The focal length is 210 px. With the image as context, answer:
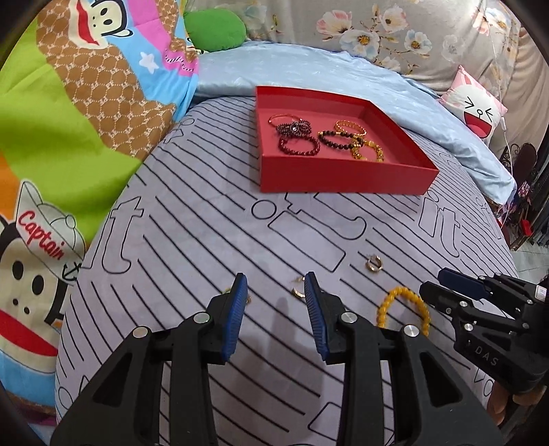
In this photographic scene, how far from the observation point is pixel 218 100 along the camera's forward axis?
379 mm

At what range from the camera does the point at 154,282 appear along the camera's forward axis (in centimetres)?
15.5

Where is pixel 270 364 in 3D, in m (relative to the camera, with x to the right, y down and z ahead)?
(-0.003, 0.103, 0.129)

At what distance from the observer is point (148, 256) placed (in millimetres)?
168

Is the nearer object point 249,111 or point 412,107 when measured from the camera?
point 249,111

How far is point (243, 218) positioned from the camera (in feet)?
0.673

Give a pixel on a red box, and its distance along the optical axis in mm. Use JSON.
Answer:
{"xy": [343, 175], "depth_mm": 214}

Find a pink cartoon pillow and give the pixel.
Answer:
(477,109)

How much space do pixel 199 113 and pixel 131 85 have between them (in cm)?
15.4

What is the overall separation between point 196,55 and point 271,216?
0.593 m

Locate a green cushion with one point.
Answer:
(214, 29)

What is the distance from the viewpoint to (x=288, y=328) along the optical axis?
0.484 feet

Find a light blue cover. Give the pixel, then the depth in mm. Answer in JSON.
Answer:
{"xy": [308, 69], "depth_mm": 518}

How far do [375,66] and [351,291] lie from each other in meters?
1.215

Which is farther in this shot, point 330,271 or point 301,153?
point 301,153

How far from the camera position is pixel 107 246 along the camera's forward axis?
16.6 centimetres

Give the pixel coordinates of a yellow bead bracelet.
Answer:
(403, 308)

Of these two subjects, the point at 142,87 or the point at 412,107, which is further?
the point at 412,107

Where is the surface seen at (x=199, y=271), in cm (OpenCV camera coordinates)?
(-6.4, 4.1, 16.8)

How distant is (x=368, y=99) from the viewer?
0.411 meters

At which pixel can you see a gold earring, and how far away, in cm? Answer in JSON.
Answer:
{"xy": [298, 293], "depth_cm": 16.4}

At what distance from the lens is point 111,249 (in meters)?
0.165

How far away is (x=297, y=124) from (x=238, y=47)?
0.829 m
